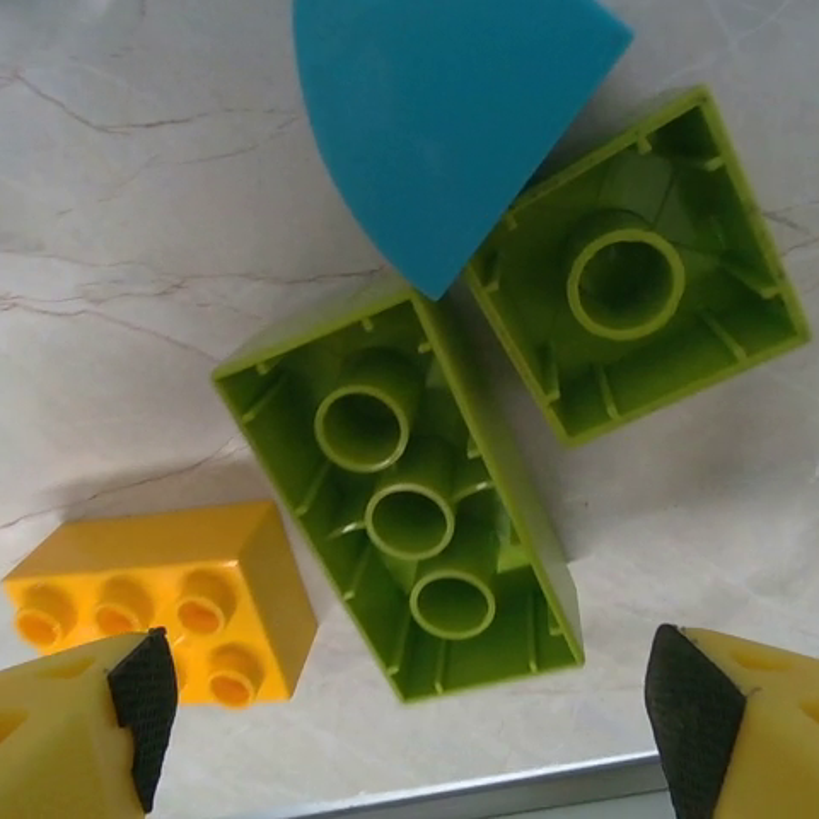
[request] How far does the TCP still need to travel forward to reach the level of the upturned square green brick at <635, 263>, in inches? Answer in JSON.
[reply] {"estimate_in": 0.8}
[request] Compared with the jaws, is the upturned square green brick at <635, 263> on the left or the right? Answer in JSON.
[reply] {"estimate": "right"}
